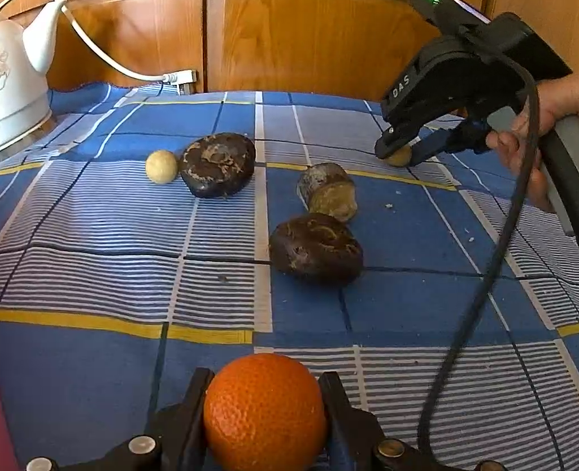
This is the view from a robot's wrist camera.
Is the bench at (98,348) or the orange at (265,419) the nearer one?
The orange
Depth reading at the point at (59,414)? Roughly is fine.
About 9 centimetres
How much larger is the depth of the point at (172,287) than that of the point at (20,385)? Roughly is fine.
About 5 centimetres
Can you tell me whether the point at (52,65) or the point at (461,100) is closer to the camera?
The point at (461,100)
